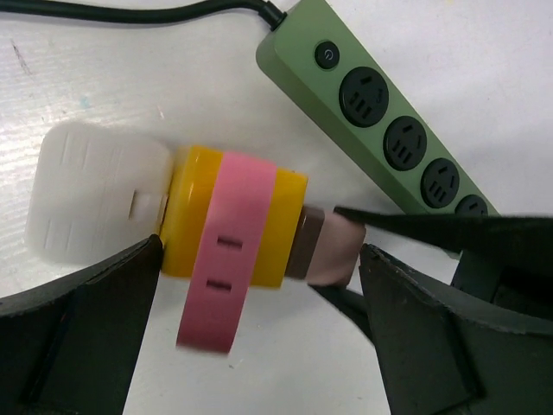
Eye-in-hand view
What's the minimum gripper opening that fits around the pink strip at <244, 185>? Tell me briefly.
Width-wise, the pink strip at <244, 185> comes in at 22 mm.
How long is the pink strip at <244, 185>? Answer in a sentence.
The overall length of the pink strip at <244, 185> works out to 77 mm.
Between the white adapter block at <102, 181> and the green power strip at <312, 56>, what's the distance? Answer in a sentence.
The distance of the white adapter block at <102, 181> from the green power strip at <312, 56> is about 133 mm.
